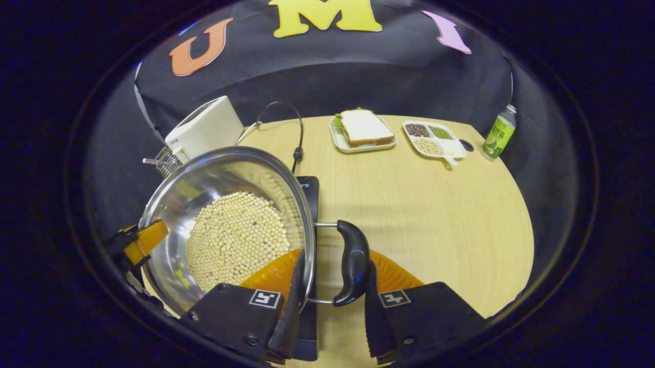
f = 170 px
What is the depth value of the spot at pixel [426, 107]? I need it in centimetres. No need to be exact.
Approx. 51 cm.
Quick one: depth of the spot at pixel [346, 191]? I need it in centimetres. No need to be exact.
Approx. 30 cm.
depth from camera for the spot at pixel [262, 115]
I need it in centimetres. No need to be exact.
Approx. 51 cm.
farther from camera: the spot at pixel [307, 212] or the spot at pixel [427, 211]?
The spot at pixel [427, 211].
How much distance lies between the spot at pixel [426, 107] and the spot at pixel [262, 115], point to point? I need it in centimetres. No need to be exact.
Approx. 64 cm.
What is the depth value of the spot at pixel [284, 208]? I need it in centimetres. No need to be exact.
Approx. 20 cm.
